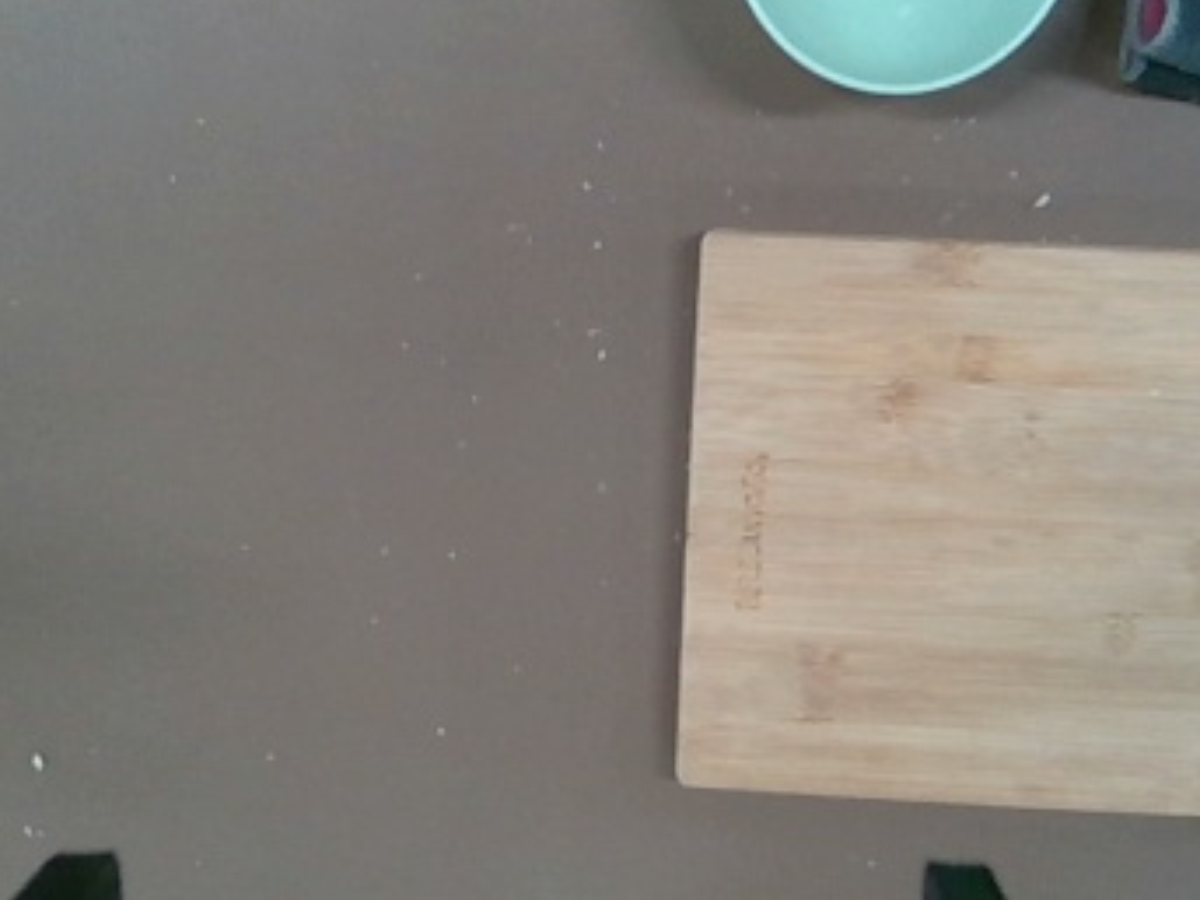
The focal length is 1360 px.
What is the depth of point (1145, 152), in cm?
52.1
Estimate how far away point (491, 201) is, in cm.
54.2
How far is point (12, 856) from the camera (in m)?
0.628
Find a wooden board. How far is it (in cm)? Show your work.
Position in the image: (1005, 520)
Edge pixels: (1102, 810), (1128, 250)
Apparent size = √((1128 − 1102)² + (810 − 250)²) = 561 px
Real size ≈ 23.7 cm
Depth = focal length × real size / apparent size = 1360 × 23.7 / 561 = 57.5 cm
